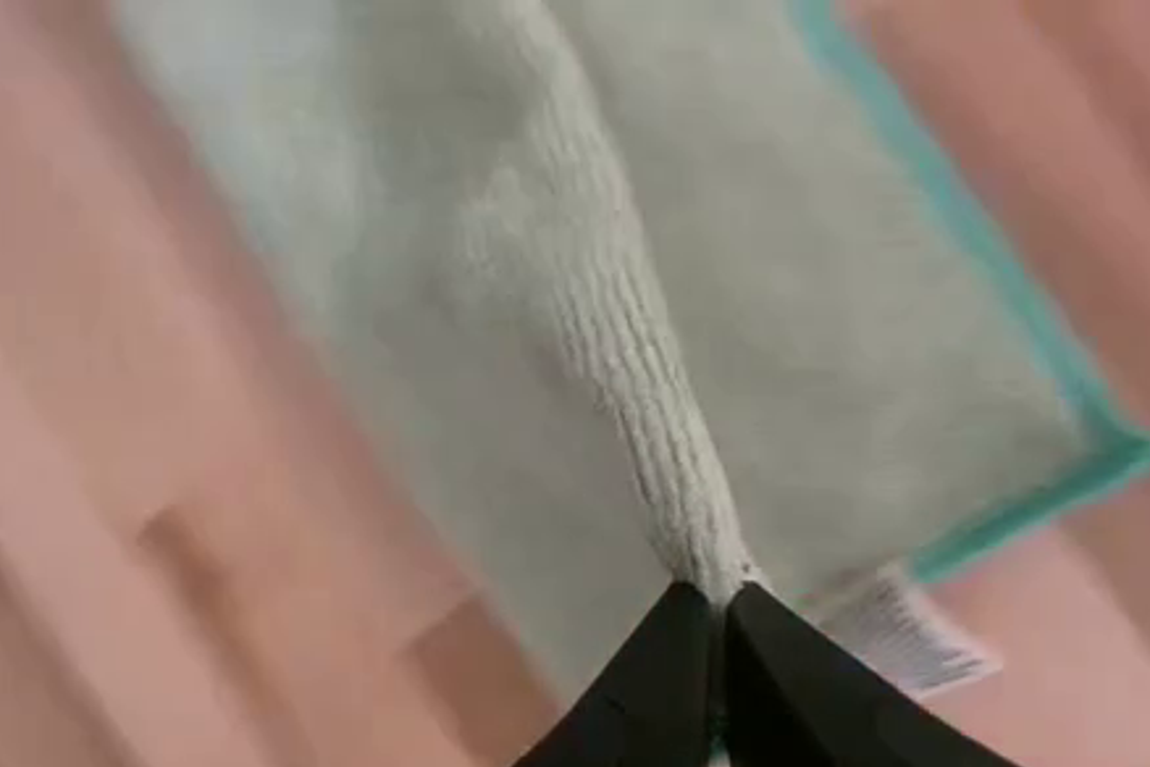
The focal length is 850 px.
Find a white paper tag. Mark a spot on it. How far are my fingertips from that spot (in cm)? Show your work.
Where the fingertips would meet: at (721, 621), depth ~ 10.9 cm
White paper tag: at (878, 615), depth ~ 16.4 cm
Ahead = object depth - fingertip depth = 16.4 - 10.9 = 5.5 cm
Right of the fingertips ~ 3.6 cm
Down from the fingertips ~ 0.8 cm
Distance = sqrt(ahead**2 + right**2 + down**2) = sqrt(5.5**2 + 3.6**2 + 0.8**2) = 6.6 cm
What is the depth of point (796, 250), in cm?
16.1
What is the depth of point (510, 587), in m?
0.185
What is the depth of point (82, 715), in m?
0.224
